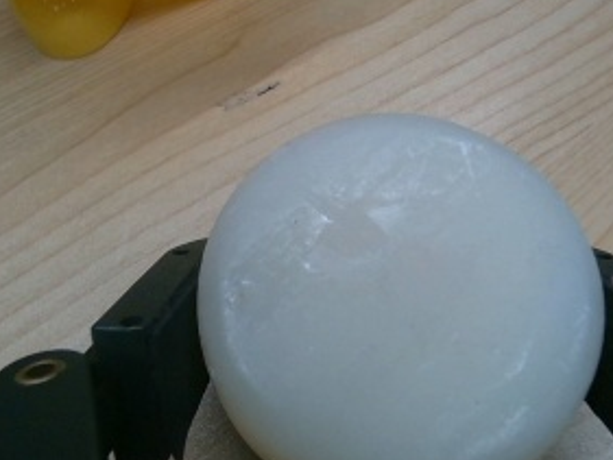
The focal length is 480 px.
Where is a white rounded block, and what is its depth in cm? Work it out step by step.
Location: (404, 312)
Edges: (199, 308), (601, 308)
Apparent size = 601 - 199 = 402 px
Physical size ≈ 6.1 cm
Distance = focal length * physical size / apparent size = 480 * 6.1 / 402 = 7.3 cm
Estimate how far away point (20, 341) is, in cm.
10.7
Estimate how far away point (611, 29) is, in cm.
14.5
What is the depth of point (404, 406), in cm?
6.4
